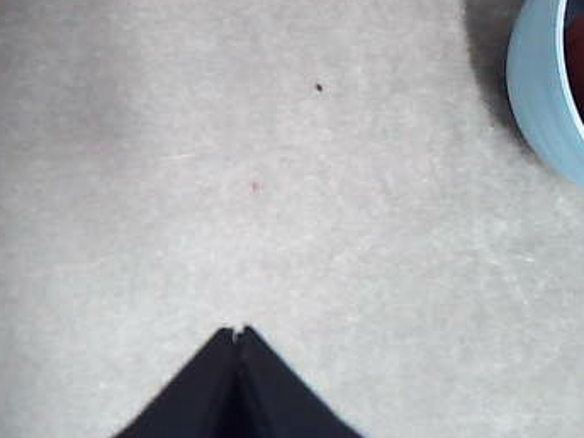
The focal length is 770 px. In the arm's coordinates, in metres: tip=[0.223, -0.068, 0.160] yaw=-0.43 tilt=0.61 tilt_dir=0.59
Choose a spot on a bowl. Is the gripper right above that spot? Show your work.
Bowl: at (537, 77)
Where the gripper would land: (88, 347)
Offset right in the picture ≈ 0.158 m
Offset up in the picture ≈ 0.098 m
Picture right, in the arm's axes = (cos(yaw), sin(yaw)) = (cos(-0.43), sin(-0.43)) = (0.909, -0.417)
Picture up, in the arm's axes = (-sin(yaw), cos(yaw)) = (0.417, 0.909)
Move = offset right × picture right + offset up × picture up = 0.158 × (0.909, -0.417) + 0.098 × (0.417, 0.909) = (0.184, 0.023) m
Goal = tip + move = (0.223, -0.068) + (0.184, 0.023) = (0.407, -0.045) m
Length of the move = √(0.184² + 0.023²) = 0.185 m
Lined up (within 0.02 m)? 0.185 ≥ 0.02, so no
